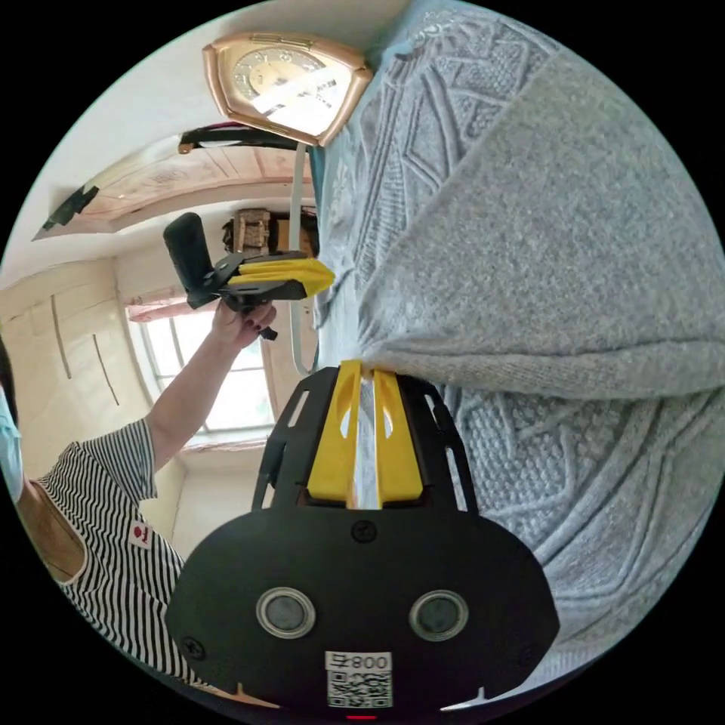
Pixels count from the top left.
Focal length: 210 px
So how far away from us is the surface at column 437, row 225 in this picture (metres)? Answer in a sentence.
The camera sees the surface at column 437, row 225 at a depth of 0.141 m.
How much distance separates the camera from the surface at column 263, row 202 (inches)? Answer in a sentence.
The z-distance from the camera to the surface at column 263, row 202 is 57.0 in.
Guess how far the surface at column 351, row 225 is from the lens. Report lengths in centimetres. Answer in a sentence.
In this image, the depth of the surface at column 351, row 225 is roughly 33.4 cm.
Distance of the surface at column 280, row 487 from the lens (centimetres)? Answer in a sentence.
Relative to the camera, the surface at column 280, row 487 sits at a depth of 5.9 cm.
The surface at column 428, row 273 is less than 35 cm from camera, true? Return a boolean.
true
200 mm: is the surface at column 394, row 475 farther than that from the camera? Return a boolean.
false
